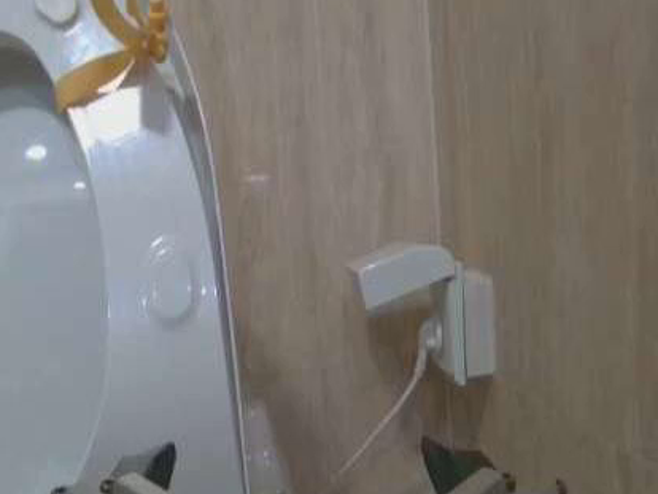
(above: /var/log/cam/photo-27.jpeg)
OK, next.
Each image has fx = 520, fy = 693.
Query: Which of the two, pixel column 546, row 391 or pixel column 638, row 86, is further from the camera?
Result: pixel column 546, row 391
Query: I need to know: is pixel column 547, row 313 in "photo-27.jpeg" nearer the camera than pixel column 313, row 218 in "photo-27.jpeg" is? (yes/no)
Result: yes
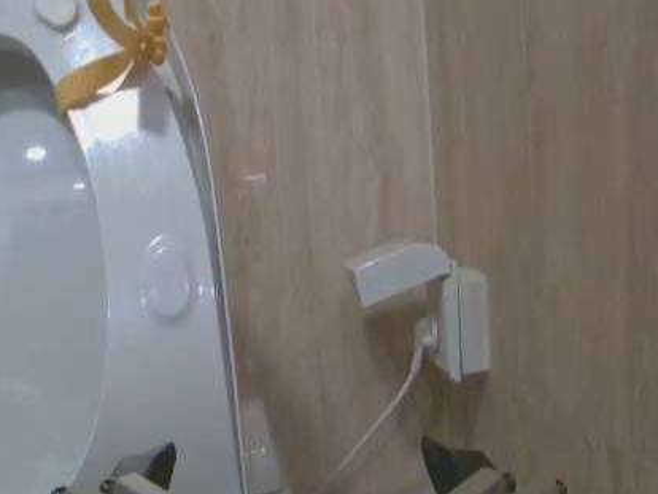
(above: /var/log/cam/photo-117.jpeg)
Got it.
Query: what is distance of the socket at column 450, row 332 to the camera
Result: approximately 24.4 inches
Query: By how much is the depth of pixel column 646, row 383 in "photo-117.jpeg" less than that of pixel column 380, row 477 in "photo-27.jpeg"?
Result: 12.9 inches
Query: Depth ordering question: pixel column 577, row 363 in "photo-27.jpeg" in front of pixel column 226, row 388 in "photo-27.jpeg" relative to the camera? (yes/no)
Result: no
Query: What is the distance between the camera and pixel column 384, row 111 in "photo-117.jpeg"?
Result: approximately 29.7 inches
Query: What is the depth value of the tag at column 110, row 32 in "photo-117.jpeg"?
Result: approximately 14.6 inches
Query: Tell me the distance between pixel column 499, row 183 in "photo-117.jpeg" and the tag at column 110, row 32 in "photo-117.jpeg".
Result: approximately 16.0 inches
